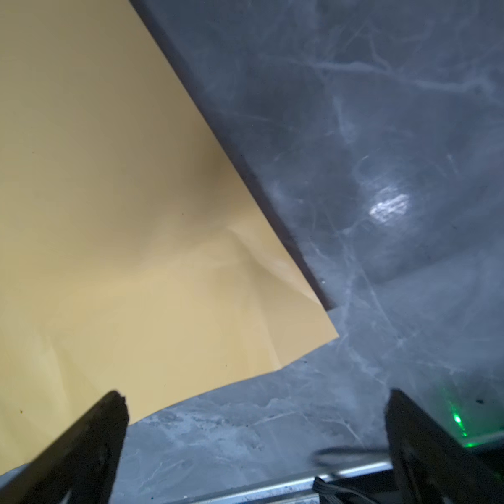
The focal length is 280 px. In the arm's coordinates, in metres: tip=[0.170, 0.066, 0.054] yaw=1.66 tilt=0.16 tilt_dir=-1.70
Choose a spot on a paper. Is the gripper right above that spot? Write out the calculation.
Paper: pixel (45, 212)
Going straight down, the gripper lands at: (262, 312)
Gap right in the picture ~ -0.104 m
Gap up in the picture ~ 0.043 m
Picture right, in the arm's axes = (cos(yaw), sin(yaw)) = (cos(1.66), sin(1.66)) = (-0.089, 0.996)
Picture up, in the arm's axes = (-sin(yaw), cos(yaw)) = (-0.996, -0.089)
Move = gap right * picture right + gap up * picture up = -0.104 * (-0.089, 0.996) + 0.043 * (-0.996, -0.089) = (-0.034, -0.107) m
Goal = tip + move = (0.170, 0.066) + (-0.034, -0.107) = (0.136, -0.041) m
Length of the move = sqrt((-0.034)**2 + (-0.107)**2) = 0.112 m
Lined up (within 0.02 m)? 0.112 >= 0.02, so no
